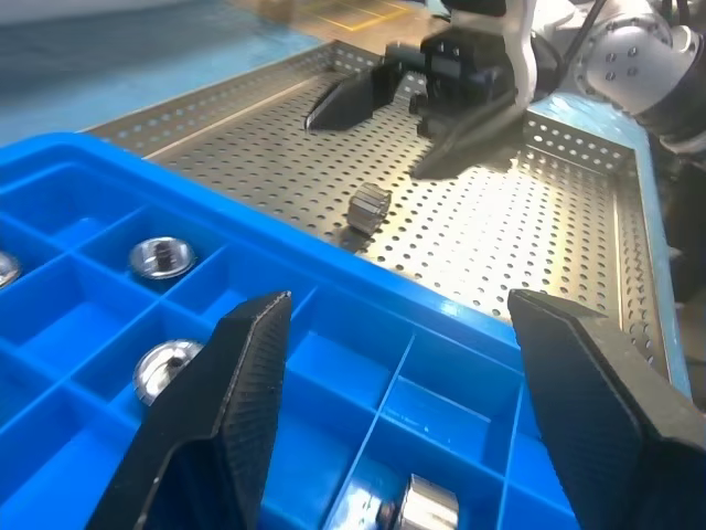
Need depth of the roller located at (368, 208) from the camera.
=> Roughly 12.6 in from the viewpoint.
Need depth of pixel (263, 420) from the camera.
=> Roughly 3.0 in from the viewpoint.
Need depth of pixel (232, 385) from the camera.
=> Roughly 2.6 in from the viewpoint.
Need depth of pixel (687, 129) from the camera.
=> Roughly 10.7 in from the viewpoint.
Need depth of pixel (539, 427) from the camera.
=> Roughly 3.4 in from the viewpoint.
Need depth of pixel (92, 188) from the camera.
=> Roughly 9.8 in from the viewpoint.
